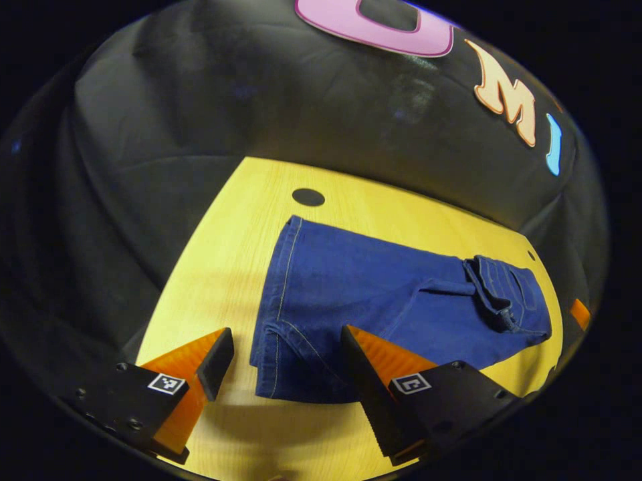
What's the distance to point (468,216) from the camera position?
approx. 50.5 centimetres

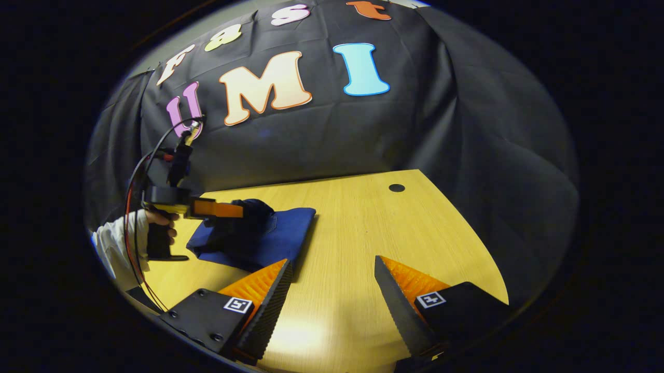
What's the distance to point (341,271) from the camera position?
approx. 29.9 centimetres

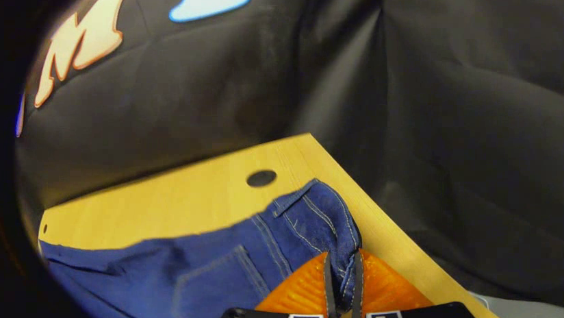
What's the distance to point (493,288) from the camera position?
approx. 31.9 centimetres

